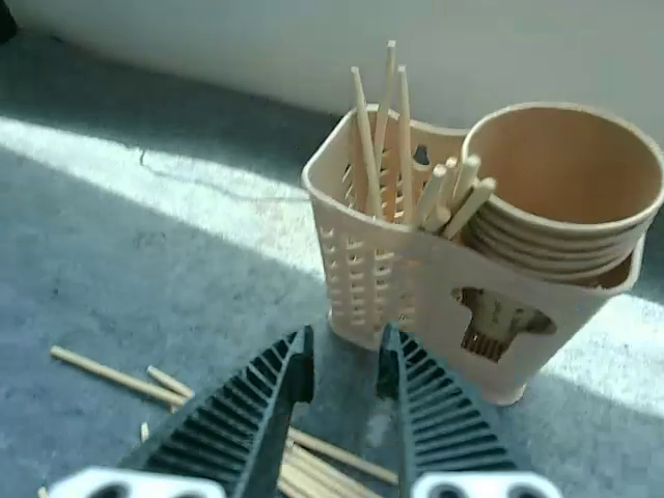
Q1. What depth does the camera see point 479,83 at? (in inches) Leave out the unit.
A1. 15.5

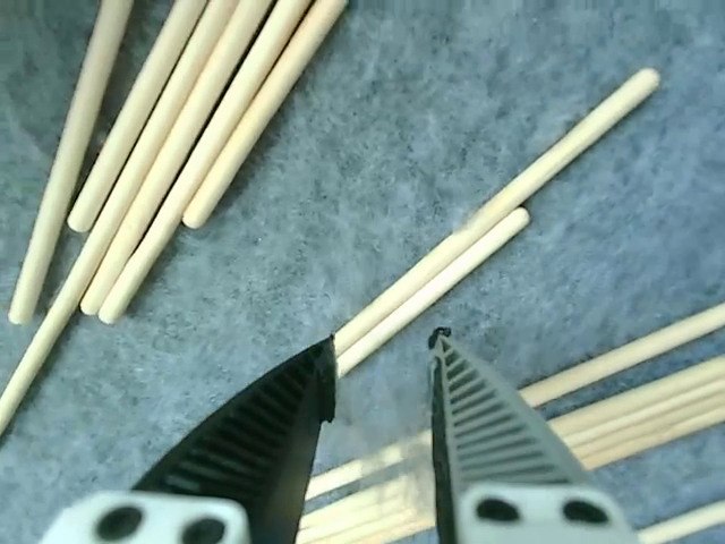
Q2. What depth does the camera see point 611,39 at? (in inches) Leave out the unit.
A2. 4.5

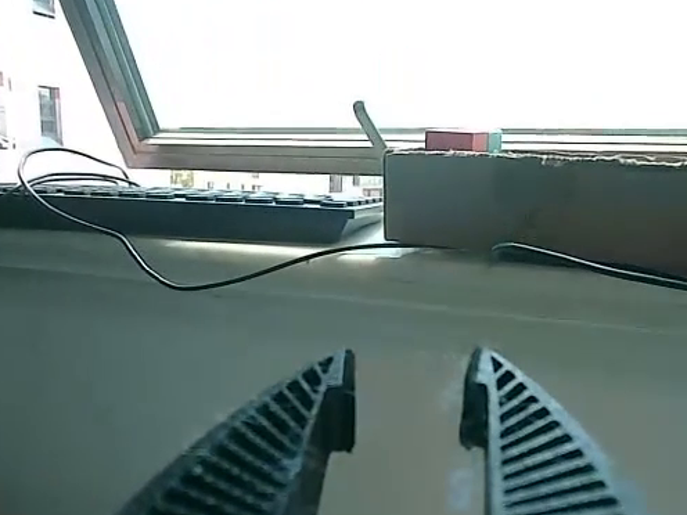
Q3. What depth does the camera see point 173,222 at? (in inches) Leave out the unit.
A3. 15.2

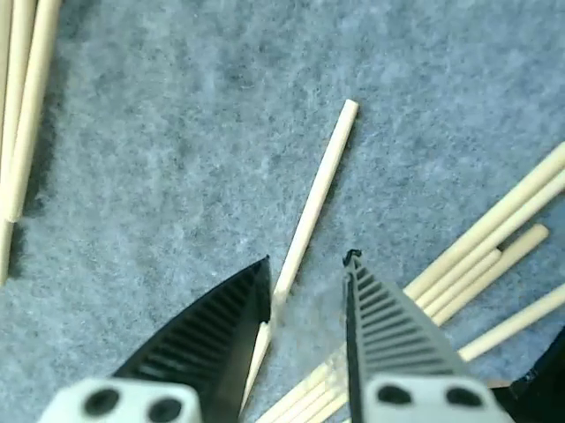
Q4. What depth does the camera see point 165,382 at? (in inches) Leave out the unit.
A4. 3.2

